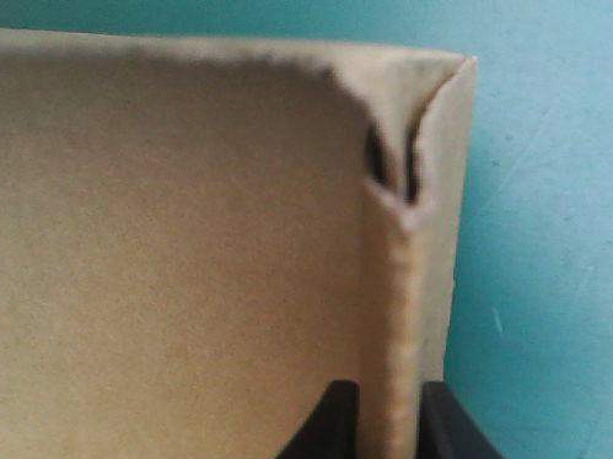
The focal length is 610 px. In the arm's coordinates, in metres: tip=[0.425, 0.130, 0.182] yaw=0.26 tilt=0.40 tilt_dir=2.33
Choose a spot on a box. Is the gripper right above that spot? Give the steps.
Box: at (176, 271)
Going straight down, the gripper lands at: (438, 352)
Error right in the image ≈ -0.078 m
Error up in the image ≈ 0.027 m
Image right, in the arm's axes = (cos(yaw), sin(yaw)) = (cos(0.26), sin(0.26)) = (0.966, 0.257)
Image up, in the arm's axes = (-sin(yaw), cos(yaw)) = (-0.257, 0.966)
Move = error right × image right + error up × image up = -0.078 × (0.966, 0.257) + 0.027 × (-0.257, 0.966) = (-0.082, 0.006) m
New position = tip + move = (0.425, 0.130) + (-0.082, 0.006) = (0.343, 0.136) m
Distance to move = √((-0.082)² + 0.006²) = 0.082 m
Lined up (within 0.02 m)? 0.082 ≥ 0.02, so no
